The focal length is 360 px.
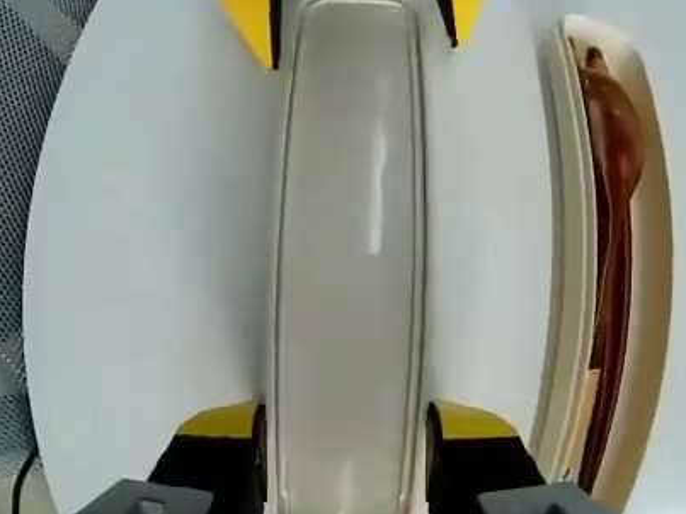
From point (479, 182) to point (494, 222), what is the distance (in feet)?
0.052

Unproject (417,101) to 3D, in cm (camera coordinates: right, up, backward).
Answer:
(3.0, 6.1, -13.0)

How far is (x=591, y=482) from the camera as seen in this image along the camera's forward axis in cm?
11.0

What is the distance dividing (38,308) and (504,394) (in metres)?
0.211

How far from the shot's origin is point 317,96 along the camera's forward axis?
13.1 centimetres

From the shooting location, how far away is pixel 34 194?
13.2cm

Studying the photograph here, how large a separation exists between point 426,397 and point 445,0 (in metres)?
0.151

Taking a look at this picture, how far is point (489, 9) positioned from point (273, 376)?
7.53 inches

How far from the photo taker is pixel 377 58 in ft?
0.434

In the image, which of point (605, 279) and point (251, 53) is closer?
point (605, 279)

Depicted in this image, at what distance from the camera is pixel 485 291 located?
12.5 cm

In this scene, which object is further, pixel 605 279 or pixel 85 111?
pixel 85 111

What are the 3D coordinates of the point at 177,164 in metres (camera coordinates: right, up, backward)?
(-0.066, 0.037, -0.131)

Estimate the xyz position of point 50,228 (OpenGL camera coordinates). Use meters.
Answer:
(-0.140, 0.012, -0.130)

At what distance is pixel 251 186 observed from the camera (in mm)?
130

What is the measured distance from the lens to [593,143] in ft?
0.386

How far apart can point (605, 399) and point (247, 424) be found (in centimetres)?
13.9

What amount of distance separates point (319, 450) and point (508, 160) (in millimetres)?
132

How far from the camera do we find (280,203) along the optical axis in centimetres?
12.7

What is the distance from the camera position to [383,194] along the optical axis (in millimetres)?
127
